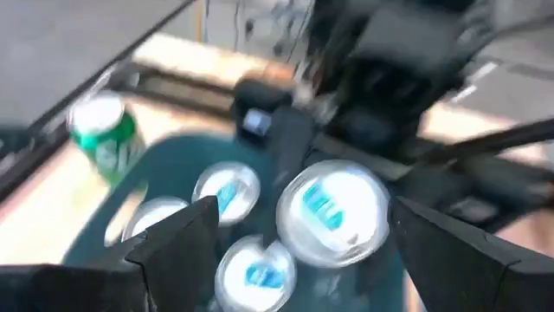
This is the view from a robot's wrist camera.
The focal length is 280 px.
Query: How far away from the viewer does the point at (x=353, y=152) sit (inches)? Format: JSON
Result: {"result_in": 7.3}
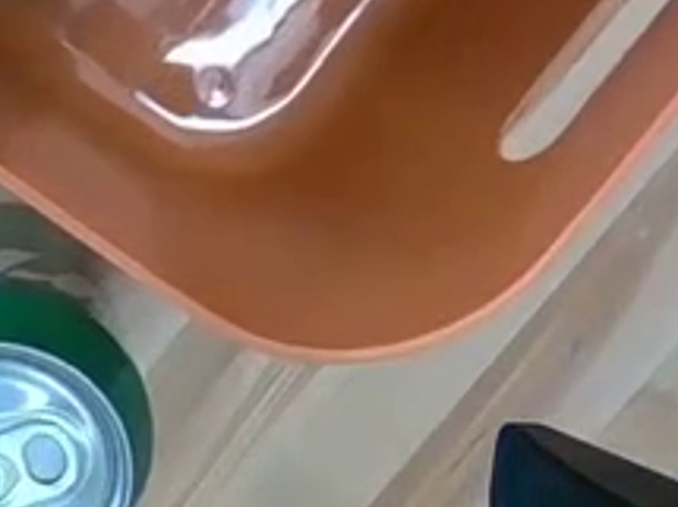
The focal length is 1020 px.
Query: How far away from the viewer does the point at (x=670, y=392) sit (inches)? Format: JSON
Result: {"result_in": 14.2}
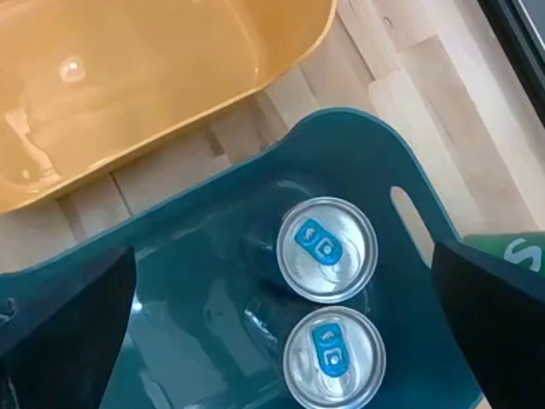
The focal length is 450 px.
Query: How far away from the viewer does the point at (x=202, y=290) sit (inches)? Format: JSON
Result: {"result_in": 13.3}
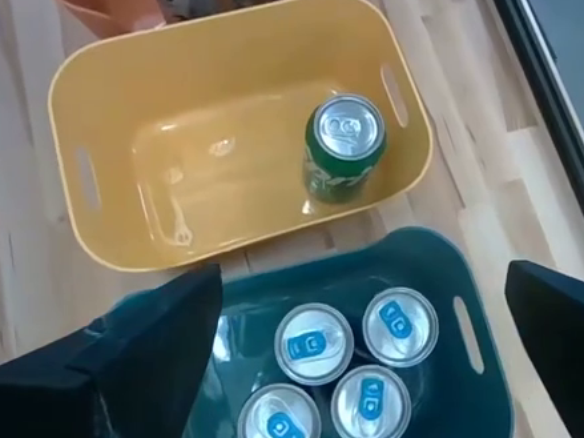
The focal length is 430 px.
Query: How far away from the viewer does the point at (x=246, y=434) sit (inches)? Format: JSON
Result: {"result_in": 10.8}
